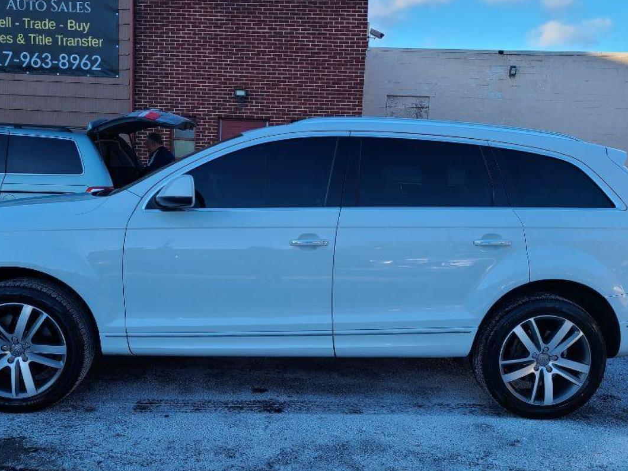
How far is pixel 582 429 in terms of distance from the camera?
3.59m

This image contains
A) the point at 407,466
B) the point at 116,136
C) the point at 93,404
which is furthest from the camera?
the point at 116,136

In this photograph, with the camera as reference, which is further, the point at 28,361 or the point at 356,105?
the point at 356,105

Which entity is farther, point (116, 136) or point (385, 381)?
point (116, 136)

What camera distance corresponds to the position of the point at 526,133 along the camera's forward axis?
388 cm

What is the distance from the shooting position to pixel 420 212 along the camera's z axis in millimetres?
3624

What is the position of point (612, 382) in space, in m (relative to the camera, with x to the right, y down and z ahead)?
(2.25, 1.11, 4.47)

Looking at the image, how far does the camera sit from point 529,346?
142 inches

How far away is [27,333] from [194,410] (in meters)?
1.11

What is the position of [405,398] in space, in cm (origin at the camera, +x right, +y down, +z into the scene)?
(62, 111, 398)

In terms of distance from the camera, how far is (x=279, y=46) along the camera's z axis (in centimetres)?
1229

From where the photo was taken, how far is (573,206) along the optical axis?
3.72 metres

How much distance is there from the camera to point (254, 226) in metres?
3.53

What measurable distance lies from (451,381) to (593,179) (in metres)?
1.72

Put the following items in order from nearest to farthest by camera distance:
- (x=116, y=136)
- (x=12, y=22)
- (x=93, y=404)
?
(x=93, y=404), (x=116, y=136), (x=12, y=22)

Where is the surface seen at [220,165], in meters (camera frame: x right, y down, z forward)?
(-0.58, -0.44, 3.67)

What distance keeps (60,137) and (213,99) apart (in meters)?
5.80

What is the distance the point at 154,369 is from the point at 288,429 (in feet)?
4.66

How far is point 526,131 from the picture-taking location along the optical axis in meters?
3.93

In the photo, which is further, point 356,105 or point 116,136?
point 356,105

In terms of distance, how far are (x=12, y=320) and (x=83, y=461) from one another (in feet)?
3.52

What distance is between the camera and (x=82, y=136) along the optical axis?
6.99 metres

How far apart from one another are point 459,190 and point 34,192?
5288mm
